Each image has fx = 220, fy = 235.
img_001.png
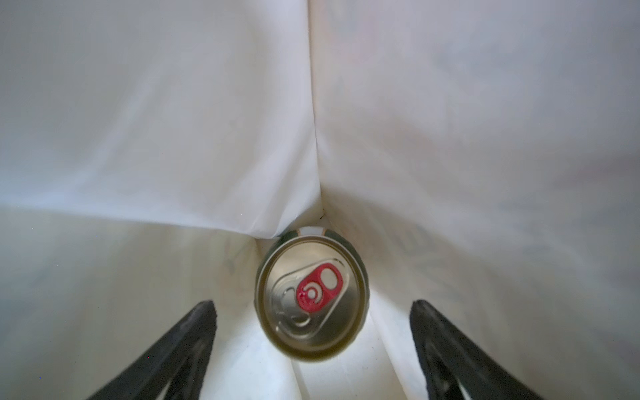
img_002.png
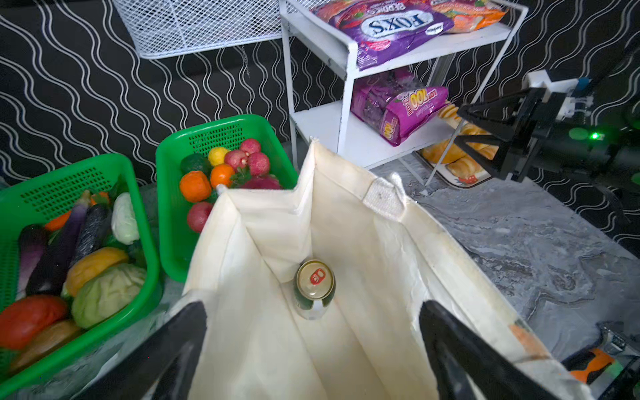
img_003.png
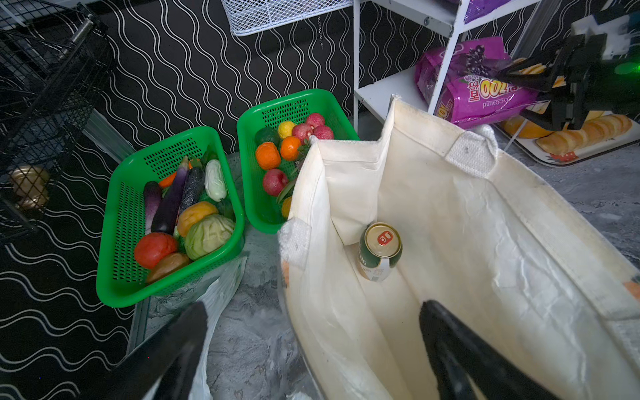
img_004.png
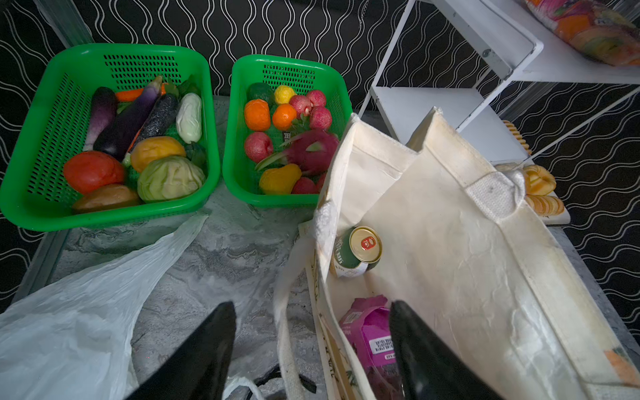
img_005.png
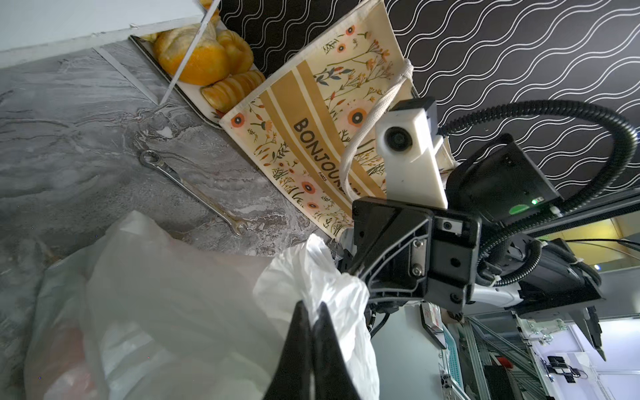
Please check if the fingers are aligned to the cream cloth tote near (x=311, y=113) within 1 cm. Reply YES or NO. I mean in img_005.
NO
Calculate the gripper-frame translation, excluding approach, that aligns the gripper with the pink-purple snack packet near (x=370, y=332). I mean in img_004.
Move the gripper 7.1 cm right and 18.4 cm down.
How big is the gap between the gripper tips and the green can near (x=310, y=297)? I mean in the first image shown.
Estimated at 1.7 cm.
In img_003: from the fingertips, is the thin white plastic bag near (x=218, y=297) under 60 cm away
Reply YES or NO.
YES
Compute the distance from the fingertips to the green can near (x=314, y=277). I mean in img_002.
roughly 24.4 cm
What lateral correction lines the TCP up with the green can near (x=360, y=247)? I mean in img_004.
7.3 cm right to line up with the green can near (x=360, y=247).
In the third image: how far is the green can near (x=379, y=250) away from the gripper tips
Something like 26.2 cm.
